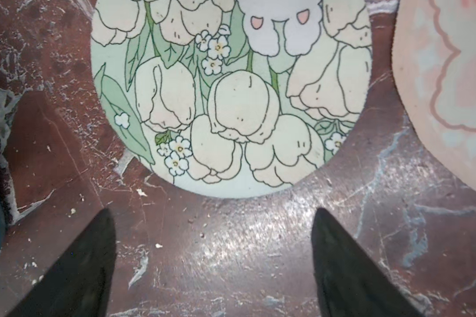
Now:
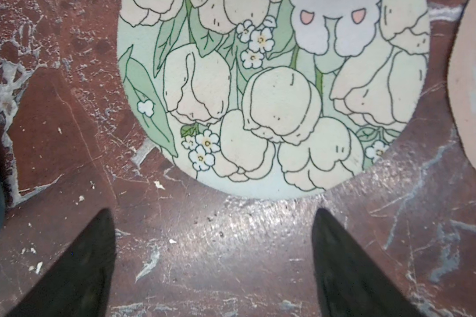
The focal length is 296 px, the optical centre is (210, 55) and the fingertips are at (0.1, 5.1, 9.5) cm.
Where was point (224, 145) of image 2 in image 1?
[195, 149]
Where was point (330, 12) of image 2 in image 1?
[277, 15]
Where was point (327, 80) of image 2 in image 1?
[281, 79]
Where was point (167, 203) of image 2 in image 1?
[150, 209]
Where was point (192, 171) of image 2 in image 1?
[169, 176]
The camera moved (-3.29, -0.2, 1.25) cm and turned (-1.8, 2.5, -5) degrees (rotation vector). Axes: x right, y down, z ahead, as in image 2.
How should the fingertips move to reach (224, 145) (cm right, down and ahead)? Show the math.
Same point in image 1: (195, 149)
Lens distortion: small
With the camera's turn undone = (195, 149) rotated by (1.8, -2.5, 5) degrees = (175, 137)
Parallax in x = 175 − 224 = -49 px
Pixels from centre = 175 − 210 = -35 px
Depth = (focal length × move right − pixels from centre × move ahead) / parallax = (296 × (-3.29) − (-35) × 1.25) / (-49) = (-973.84 − (-43.75)) / (-49) = -930.09 / (-49) = 19.0 cm
Right of the camera ≈ 0.9 cm
Down from the camera ≈ 5.4 cm
From the fingertips = (right, down, depth) − fingertips = (0.9, 5.4, 19.0) − (0.1, 5.1, 9.5) = (0.8, 0.3, 9.5) cm
Between the fingers? no
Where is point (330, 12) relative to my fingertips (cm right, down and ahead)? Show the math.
Same point in image 1: (277, 15)
Lens distortion: small
With the camera's turn undone = (277, 15) rotated by (1.8, -2.5, 5) degrees = (267, 11)
Parallax in x = 267 − 330 = -63 px
Pixels from centre = 267 − 210 = 57 px
Depth = (focal length × move right − pixels from centre × move ahead) / parallax = (296 × (-3.29) − 57 × 1.25) / (-63) = (-973.84 − 71.25) / (-63) = -1045.09 / (-63) = 16.6 cm
Right of the camera = (x − centre x) × depth / focal length = (330 − 210) × 16.6 / 296 = 6.7 cm
Down from the camera = (y − centre y) × depth / focal length = (12 − 55) × 16.6 / 296 = -2.4 cm
From the fingertips = (right, down, depth) − fingertips = (6.7, -2.4, 16.6) − (0.1, 5.1, 9.5) = (6.6, -7.5, 7.1) cm
Between the fingers? no
